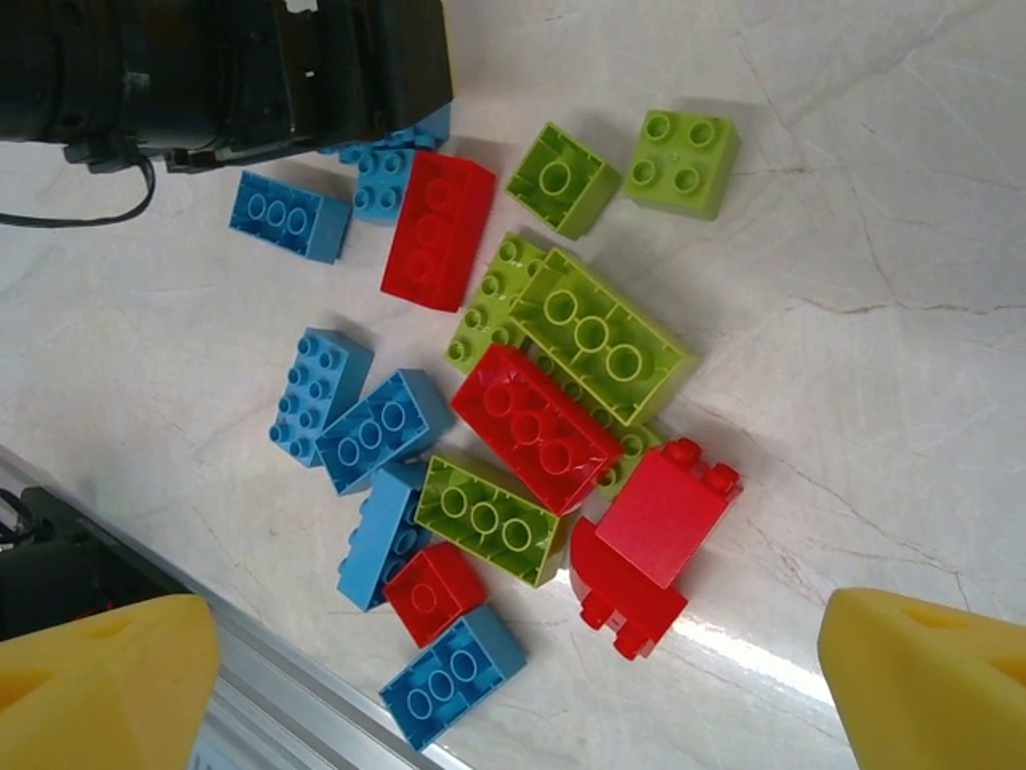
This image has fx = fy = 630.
I'd like to know the width of the long red brick located at <537, 424>.
A: 60 mm B: 21 mm C: 36 mm
Answer: C
What is the distance between the camera and the long red brick located at <537, 424>?
A: 242 mm B: 501 mm
Answer: A
How much does the long red brick located at <537, 424> measure along its longest side?
A: 138 mm B: 67 mm C: 287 mm D: 597 mm
Answer: B
